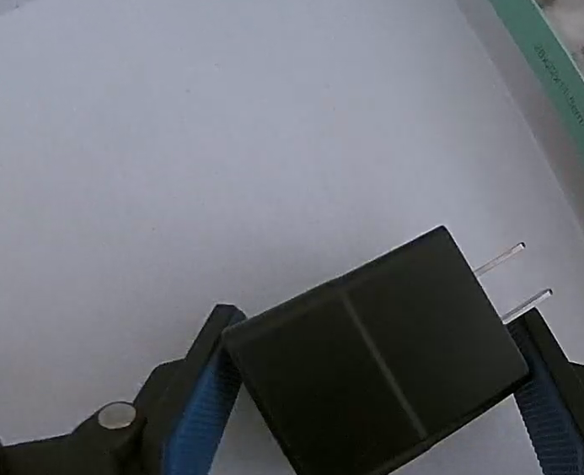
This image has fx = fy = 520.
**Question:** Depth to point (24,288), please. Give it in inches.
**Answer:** 5.5 inches

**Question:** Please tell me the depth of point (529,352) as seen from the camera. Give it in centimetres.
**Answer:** 9.5 centimetres

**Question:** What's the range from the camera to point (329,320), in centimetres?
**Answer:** 9.9 centimetres

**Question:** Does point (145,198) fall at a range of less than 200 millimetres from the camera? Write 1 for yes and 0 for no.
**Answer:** 1

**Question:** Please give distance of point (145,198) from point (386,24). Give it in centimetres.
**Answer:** 9.5 centimetres

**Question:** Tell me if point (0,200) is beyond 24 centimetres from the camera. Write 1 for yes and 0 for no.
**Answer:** 0

